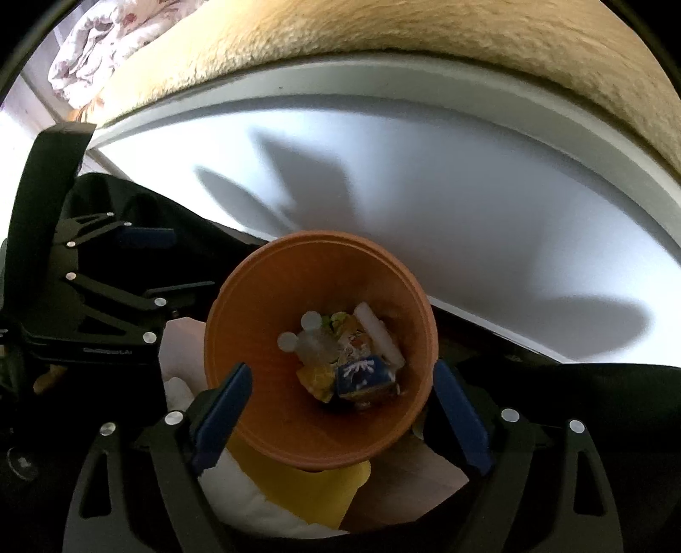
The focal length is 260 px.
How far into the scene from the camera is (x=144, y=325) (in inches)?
4.04

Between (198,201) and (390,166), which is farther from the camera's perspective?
(198,201)

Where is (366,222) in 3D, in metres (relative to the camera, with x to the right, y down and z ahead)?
(0.024, -0.076, 0.267)

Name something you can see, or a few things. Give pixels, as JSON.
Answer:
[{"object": "fluffy beige blanket", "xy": [383, 25]}]

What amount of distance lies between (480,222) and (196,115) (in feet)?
0.941

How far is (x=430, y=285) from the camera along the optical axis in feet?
1.063

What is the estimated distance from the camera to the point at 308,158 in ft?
0.685

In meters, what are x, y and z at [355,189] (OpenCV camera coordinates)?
(0.011, -0.095, 0.223)

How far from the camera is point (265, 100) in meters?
0.152

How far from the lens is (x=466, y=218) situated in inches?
7.26

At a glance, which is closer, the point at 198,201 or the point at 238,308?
the point at 238,308

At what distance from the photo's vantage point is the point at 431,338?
20.8cm

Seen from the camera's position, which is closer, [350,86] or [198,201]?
[350,86]

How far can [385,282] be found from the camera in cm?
27.9

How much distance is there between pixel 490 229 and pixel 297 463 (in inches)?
10.29

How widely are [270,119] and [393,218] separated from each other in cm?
14.3

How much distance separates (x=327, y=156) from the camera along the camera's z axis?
19.6cm

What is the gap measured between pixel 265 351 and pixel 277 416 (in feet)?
0.313
